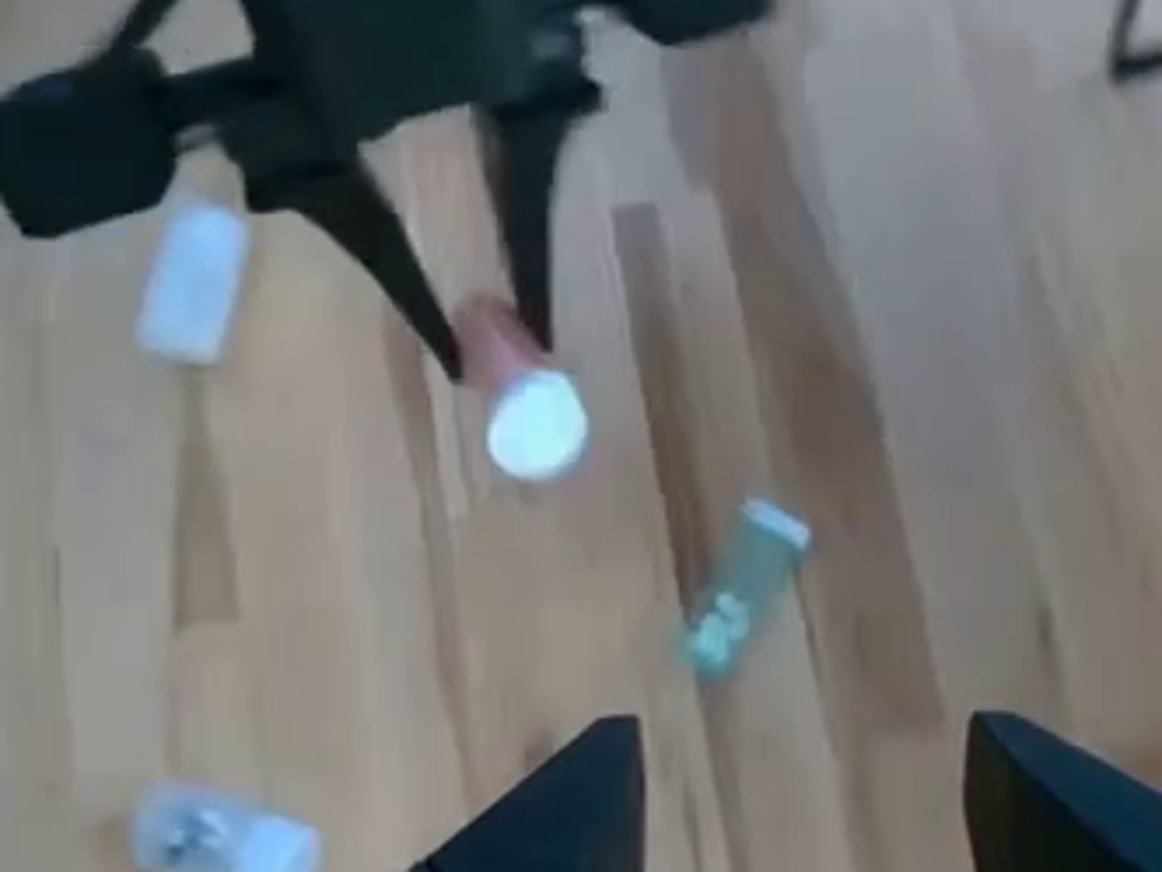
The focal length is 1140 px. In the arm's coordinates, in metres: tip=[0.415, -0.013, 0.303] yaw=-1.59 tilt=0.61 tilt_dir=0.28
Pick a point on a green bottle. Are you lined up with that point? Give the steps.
Green bottle: pixel (747, 590)
Going straight down, the gripper lands at: (922, 801)
Gap right in the picture ≈ -0.062 m
Gap up in the picture ≈ 0.078 m
Picture right, in the arm's axes = (cos(yaw), sin(yaw)) = (cos(-1.59), sin(-1.59)) = (-0.019, -1.000)
Picture up, in the arm's axes = (-sin(yaw), cos(yaw)) = (1.000, -0.019)
Move = gap right · picture right + gap up · picture up = -0.062 · (-0.019, -1.000) + 0.078 · (1.000, -0.019) = (0.079, 0.061) m
Goal = tip + move = (0.415, -0.013) + (0.079, 0.061) = (0.494, 0.048) m
Length of the move = √(0.079² + 0.061²) = 0.100 m
Lined up (within 0.02 m)? 0.100 ≥ 0.02, so no
